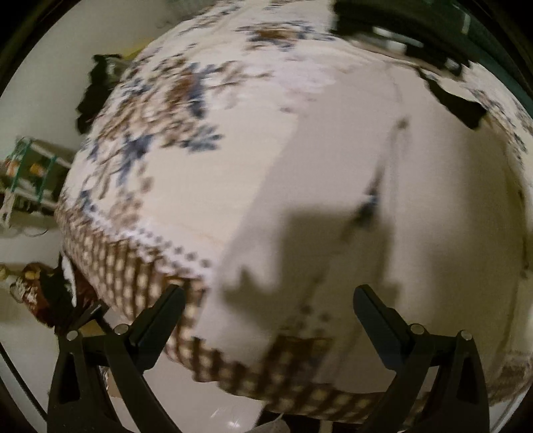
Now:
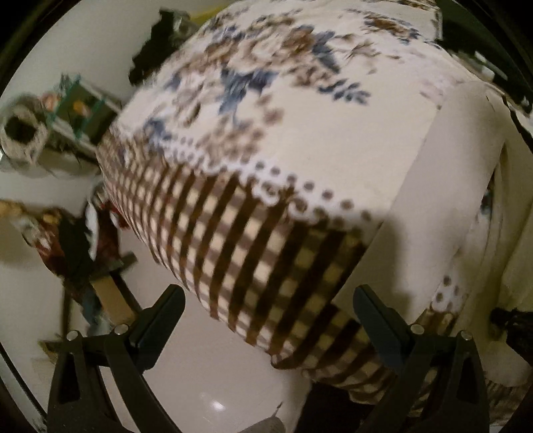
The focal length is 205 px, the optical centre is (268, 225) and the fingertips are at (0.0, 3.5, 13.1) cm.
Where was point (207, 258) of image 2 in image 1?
[125, 304]
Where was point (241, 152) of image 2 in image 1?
[130, 221]
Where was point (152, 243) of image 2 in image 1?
[100, 293]
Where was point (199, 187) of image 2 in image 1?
[112, 251]
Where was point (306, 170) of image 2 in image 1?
[166, 231]
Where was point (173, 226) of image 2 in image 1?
[105, 281]
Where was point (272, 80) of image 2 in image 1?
[149, 144]
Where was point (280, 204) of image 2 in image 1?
[152, 261]
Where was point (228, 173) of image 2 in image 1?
[125, 240]
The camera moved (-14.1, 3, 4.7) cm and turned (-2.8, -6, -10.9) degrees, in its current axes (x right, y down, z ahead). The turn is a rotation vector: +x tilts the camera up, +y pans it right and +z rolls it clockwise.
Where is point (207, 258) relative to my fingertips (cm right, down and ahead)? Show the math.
In image 1: (125, 304)
Lens distortion: too large to triangulate
Depth ≈ 22.0 cm
Right of the camera ≈ -6.8 cm
Down from the camera ≈ 3.8 cm
Offset = (right, down, depth) - fingertips = (-6.8, 3.8, 22.0) - (0.0, 3.5, 13.1) = (-6.8, 0.3, 8.9) cm
Between the fingers? no
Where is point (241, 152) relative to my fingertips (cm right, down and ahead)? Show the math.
In image 1: (130, 221)
Lens distortion: too large to triangulate
Depth ≈ 22.8 cm
Right of the camera ≈ -3.1 cm
Down from the camera ≈ -8.5 cm
Offset = (right, down, depth) - fingertips = (-3.1, -8.5, 22.8) - (0.0, 3.5, 13.1) = (-3.1, -12.0, 9.7) cm
Between the fingers? no
